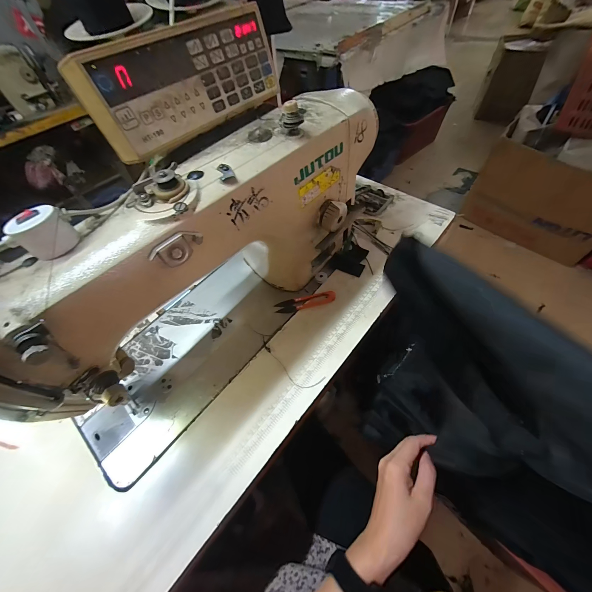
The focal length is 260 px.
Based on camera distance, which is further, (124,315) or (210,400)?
(210,400)

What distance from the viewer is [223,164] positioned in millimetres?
263

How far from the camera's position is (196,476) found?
1.065ft

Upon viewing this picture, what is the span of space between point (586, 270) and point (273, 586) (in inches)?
65.80

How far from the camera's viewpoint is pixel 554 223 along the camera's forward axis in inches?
47.12

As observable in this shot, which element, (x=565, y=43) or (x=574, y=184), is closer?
(x=574, y=184)

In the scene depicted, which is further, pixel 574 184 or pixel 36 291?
pixel 574 184

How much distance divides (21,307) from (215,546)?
46.3 centimetres

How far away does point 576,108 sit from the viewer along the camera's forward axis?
948 mm

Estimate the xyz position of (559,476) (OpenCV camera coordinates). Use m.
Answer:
(0.174, 0.119, 0.177)

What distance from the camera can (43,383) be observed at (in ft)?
0.696

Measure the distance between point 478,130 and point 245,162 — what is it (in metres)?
2.344

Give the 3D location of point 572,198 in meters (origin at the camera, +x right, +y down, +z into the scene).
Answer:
(1.151, -0.409, 1.101)

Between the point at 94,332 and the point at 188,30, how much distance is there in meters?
0.298

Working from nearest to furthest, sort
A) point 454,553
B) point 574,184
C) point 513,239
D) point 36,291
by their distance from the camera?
point 36,291, point 454,553, point 574,184, point 513,239

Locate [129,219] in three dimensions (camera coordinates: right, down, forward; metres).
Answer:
(-0.147, -0.068, 0.231)

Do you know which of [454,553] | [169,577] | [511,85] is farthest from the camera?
[511,85]

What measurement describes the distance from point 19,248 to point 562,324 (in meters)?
1.724

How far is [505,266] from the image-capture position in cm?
143.6

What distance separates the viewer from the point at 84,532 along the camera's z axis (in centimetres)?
31.0

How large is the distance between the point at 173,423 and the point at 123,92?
1.239 feet

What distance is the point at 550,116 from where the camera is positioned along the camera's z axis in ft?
4.001

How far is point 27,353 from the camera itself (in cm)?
17.4
